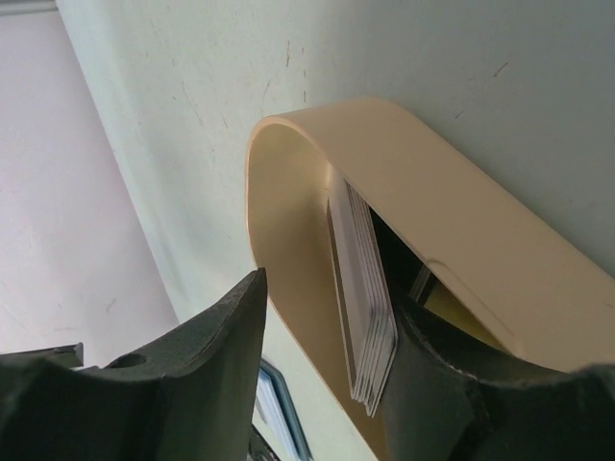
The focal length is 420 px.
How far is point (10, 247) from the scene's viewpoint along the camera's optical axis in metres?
0.81

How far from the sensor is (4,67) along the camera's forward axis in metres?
0.77

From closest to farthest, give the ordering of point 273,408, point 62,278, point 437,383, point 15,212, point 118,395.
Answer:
1. point 118,395
2. point 437,383
3. point 273,408
4. point 15,212
5. point 62,278

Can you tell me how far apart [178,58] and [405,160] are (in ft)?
0.85

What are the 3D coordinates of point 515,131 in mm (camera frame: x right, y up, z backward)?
(56, 27, -109)

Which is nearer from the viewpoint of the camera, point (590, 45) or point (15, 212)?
point (590, 45)

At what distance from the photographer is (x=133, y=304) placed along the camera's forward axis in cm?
95.0

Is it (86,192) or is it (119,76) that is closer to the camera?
(119,76)

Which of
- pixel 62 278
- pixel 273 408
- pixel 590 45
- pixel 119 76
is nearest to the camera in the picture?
pixel 590 45

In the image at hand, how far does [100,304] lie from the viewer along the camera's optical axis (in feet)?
2.99

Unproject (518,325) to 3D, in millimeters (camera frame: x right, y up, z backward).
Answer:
(42, -19, -81)

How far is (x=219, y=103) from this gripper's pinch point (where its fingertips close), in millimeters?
174

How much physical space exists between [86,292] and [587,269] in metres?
0.97

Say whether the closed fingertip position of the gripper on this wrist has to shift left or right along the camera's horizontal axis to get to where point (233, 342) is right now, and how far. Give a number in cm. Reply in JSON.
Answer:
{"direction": "left", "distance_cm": 2.0}

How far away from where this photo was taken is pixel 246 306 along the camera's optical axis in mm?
107

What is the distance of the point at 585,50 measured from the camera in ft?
0.29

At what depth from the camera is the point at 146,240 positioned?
93.9 cm

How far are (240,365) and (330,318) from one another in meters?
0.09

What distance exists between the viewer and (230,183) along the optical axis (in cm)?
31.4

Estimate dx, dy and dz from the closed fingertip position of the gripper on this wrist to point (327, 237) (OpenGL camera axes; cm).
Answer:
(0.6, 1.4, -4.4)

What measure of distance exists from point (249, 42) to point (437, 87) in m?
0.12

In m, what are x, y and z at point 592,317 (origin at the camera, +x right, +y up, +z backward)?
(0.061, -0.019, -0.085)

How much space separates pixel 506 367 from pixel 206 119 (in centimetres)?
28.4

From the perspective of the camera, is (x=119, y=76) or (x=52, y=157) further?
(x=52, y=157)

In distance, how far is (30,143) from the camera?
2.644 ft

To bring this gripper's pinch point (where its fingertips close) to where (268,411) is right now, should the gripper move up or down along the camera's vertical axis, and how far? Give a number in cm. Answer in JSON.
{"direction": "down", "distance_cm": 17.6}

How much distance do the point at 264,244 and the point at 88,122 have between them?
2.695 feet
